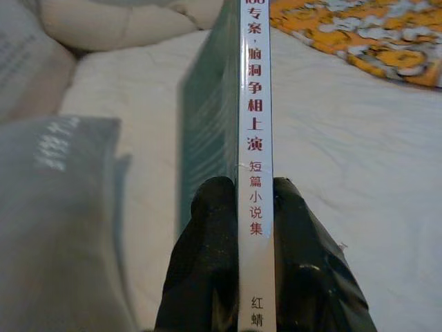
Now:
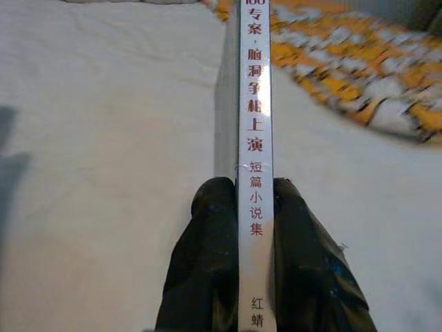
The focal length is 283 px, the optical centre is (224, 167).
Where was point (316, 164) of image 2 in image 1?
[371, 127]
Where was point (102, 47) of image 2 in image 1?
[173, 66]
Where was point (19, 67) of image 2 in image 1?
[117, 91]
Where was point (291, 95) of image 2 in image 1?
[345, 74]
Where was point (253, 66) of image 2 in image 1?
moved
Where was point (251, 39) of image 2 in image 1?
moved
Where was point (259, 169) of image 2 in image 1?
moved
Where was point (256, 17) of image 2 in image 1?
moved
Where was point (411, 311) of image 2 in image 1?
out of view
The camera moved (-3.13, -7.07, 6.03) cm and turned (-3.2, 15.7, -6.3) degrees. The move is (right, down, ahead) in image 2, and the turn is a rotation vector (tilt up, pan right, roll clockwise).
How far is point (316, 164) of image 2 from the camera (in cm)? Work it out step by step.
Same point in image 1: (371, 127)
Lens distortion: small
Without the rotation = (371, 127) rotated by (3.2, -15.7, 6.3) degrees = (288, 126)
Disparity in y = 126 - 164 = -38 px
Pixels from centre = 126 - 167 = -41 px
Depth = (focal length × move down - pixels from centre × move ahead) / disparity = (283 × (-7.07) - (-41) × 6.03) / (-38) = (-2000.81 - (-247.23)) / (-38) = -1753.58 / (-38) = 46.1 cm
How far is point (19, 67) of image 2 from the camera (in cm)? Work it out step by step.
Same point in image 1: (117, 91)
Lens distortion: small
Without the rotation = (117, 91) rotated by (3.2, -15.7, 6.3) degrees = (24, 42)
Disparity in y = 42 - 67 = -25 px
Pixels from centre = 42 - 167 = -125 px
Depth = (focal length × move down - pixels from centre × move ahead) / disparity = (283 × (-7.07) - (-125) × 6.03) / (-25) = (-2000.81 - (-753.75)) / (-25) = -1247.06 / (-25) = 49.9 cm
